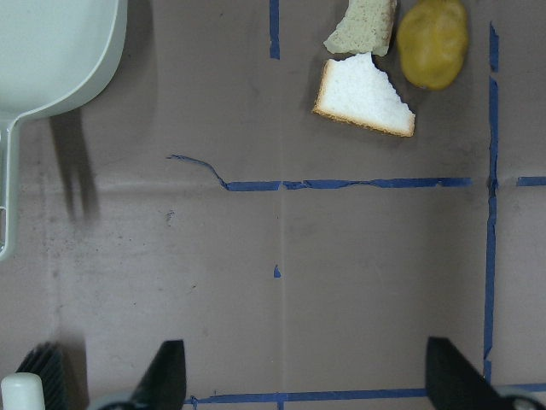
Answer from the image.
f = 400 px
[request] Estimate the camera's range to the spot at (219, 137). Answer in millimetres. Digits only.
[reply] 427
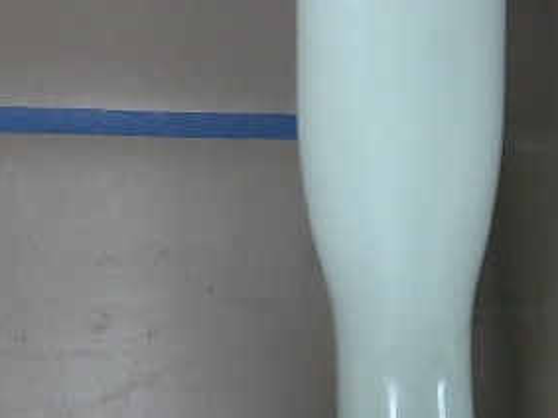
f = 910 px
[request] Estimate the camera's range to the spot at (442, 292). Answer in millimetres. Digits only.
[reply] 159
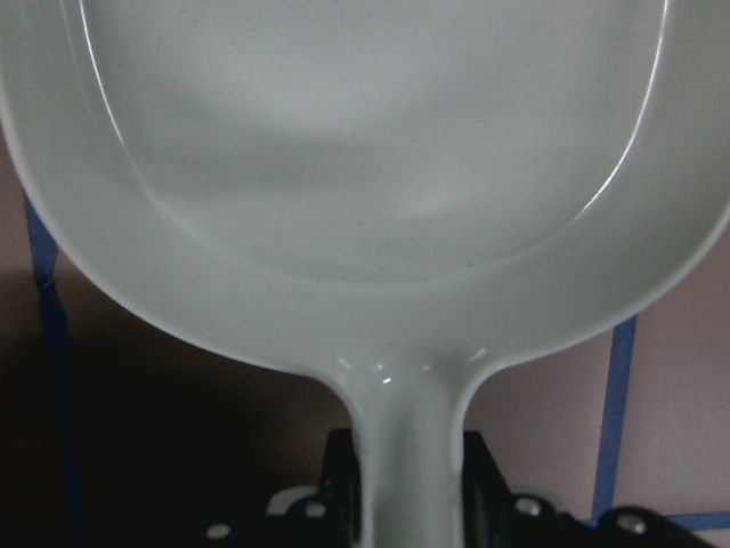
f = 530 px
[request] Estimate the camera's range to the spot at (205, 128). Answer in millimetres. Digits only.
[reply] 183
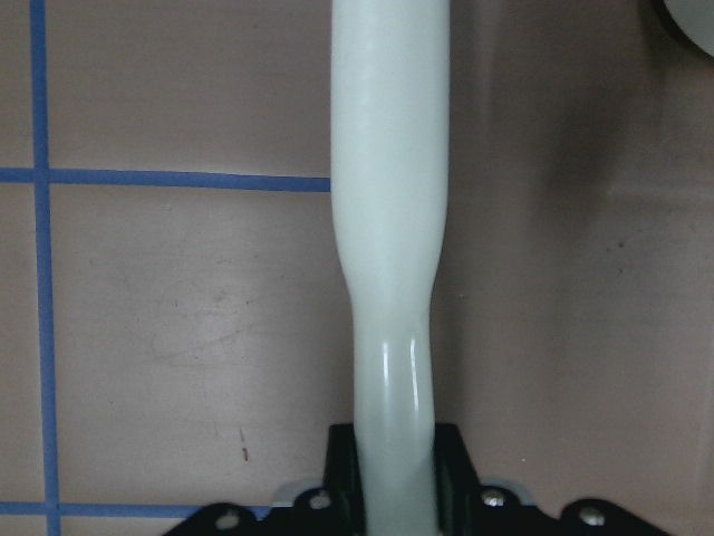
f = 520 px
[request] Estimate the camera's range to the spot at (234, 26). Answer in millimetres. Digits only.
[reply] 342
